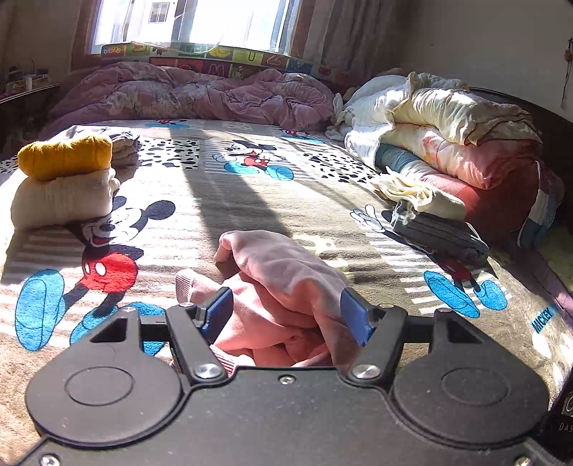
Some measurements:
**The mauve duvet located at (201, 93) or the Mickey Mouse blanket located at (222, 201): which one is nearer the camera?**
Mickey Mouse blanket

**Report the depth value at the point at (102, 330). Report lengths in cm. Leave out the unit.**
7.1

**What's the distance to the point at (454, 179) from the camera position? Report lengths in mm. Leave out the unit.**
662

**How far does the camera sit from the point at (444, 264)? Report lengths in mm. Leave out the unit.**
476

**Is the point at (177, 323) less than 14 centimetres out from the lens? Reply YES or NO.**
YES

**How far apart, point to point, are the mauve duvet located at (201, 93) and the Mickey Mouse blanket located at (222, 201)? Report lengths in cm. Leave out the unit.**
100.0

